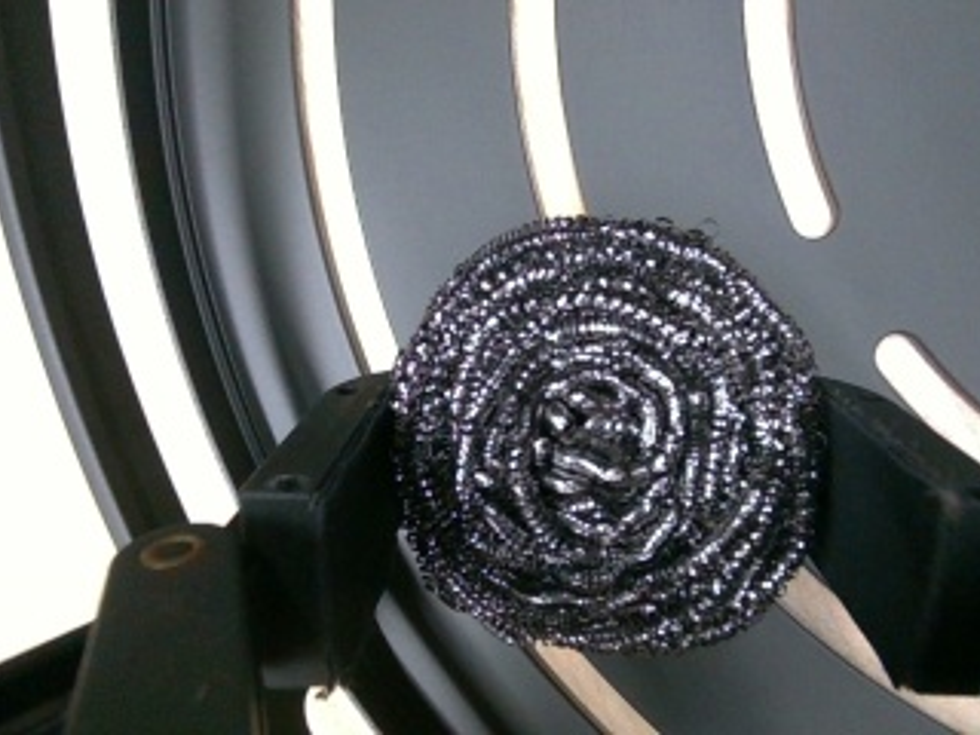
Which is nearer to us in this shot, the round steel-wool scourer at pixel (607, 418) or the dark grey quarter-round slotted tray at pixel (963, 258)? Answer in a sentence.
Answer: In the comparison between the round steel-wool scourer at pixel (607, 418) and the dark grey quarter-round slotted tray at pixel (963, 258), the closer to the camera is the round steel-wool scourer.
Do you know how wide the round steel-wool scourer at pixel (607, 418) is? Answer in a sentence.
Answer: A gripper closing on the round steel-wool scourer at pixel (607, 418) needs an opening of about 4.7 centimetres.
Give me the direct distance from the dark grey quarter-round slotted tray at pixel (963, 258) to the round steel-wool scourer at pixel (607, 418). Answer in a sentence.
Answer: The direct distance between the dark grey quarter-round slotted tray at pixel (963, 258) and the round steel-wool scourer at pixel (607, 418) works out to 8.5 centimetres.
